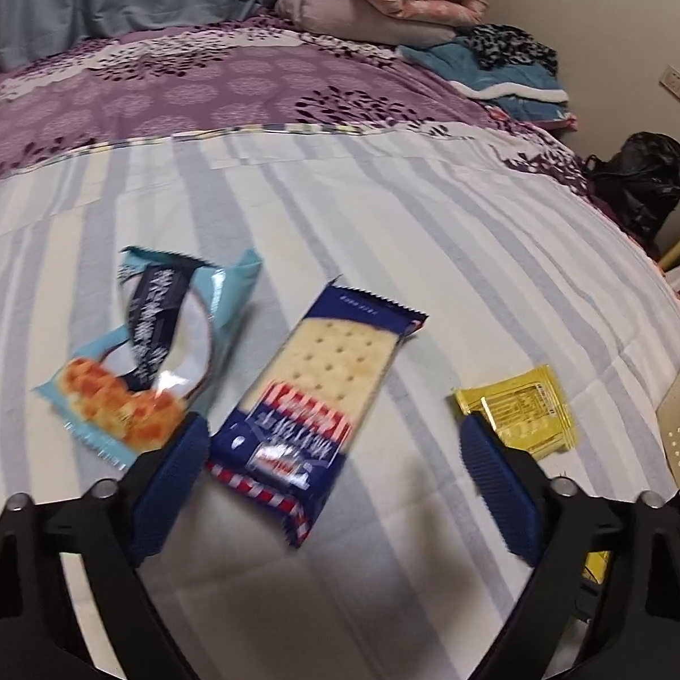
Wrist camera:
Is the width of the blue cracker pack seen at (318,405) above 10 centimetres? Return JSON. Answer: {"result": false}
Give the depth of the teal pastry bag seen at (154,359) relative to the camera. Answer in centimeters. Return JSON. Answer: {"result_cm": 12.3}
How far away does the blue cracker pack seen at (318,405) sit from the point where this was shot (centimeters)? Return JSON. Answer: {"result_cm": 13.1}
